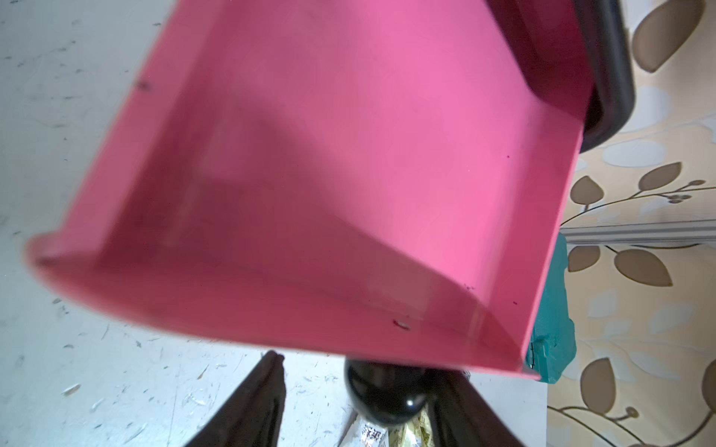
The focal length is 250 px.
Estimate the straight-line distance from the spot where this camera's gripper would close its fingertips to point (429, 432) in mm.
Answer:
224

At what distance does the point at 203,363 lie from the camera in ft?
0.51

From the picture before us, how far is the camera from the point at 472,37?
0.371 ft

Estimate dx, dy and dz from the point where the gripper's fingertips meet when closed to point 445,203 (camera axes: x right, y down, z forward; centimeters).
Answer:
(4.3, -5.9, 2.6)

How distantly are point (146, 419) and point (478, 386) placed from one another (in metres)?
0.39

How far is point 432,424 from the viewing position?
86 mm

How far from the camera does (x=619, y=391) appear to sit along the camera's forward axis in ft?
1.71

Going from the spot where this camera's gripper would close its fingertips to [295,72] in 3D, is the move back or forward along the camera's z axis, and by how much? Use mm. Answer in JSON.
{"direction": "back", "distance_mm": 20}

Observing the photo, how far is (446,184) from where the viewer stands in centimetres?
11.9

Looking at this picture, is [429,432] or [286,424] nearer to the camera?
[286,424]

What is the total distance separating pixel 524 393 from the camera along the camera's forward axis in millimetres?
462

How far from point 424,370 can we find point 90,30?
22.6 cm

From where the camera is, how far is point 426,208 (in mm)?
114

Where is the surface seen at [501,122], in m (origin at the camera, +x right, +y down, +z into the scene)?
(0.079, -0.051, 0.136)

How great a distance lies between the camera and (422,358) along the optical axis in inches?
3.06

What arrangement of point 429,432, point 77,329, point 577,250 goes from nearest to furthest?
point 77,329 < point 429,432 < point 577,250

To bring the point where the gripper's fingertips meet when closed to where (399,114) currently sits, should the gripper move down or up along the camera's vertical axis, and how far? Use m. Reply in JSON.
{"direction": "up", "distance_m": 0.090}

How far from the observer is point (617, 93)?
0.374 ft

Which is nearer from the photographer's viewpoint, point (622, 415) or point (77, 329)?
point (77, 329)

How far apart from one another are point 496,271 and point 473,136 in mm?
73

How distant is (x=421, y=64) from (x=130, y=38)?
0.559 feet

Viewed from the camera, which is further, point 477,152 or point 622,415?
point 622,415

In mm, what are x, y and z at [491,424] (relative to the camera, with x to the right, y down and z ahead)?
(33, 47, 62)

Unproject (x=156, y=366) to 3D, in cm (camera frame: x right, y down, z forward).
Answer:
(-11.4, 7.7, 14.2)

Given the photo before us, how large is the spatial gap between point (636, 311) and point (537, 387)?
0.28 metres

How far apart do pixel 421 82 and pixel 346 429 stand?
0.25 m

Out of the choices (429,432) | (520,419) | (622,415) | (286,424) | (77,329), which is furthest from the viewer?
(622,415)
